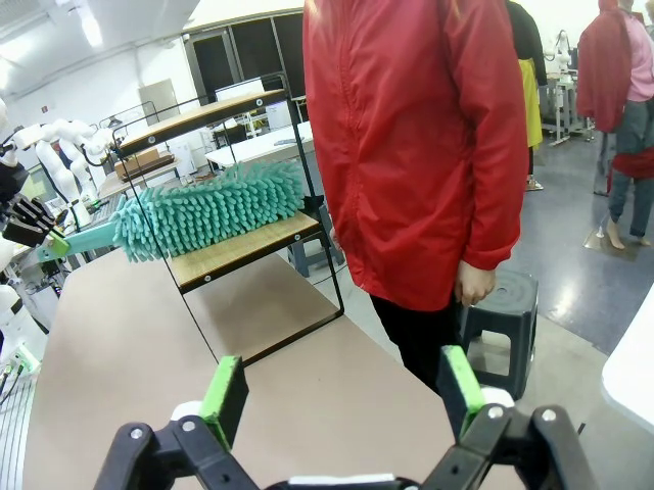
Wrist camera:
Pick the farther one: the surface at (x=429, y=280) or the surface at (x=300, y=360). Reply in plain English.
Of the surface at (x=429, y=280) and the surface at (x=300, y=360), the more remote from the camera is the surface at (x=429, y=280).

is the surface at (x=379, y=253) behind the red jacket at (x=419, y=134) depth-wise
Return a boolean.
true

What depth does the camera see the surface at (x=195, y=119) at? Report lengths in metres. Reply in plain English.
The camera sees the surface at (x=195, y=119) at a depth of 0.368 meters.

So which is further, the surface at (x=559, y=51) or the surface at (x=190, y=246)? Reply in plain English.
For the surface at (x=559, y=51) versus the surface at (x=190, y=246), the deeper object is the surface at (x=559, y=51).

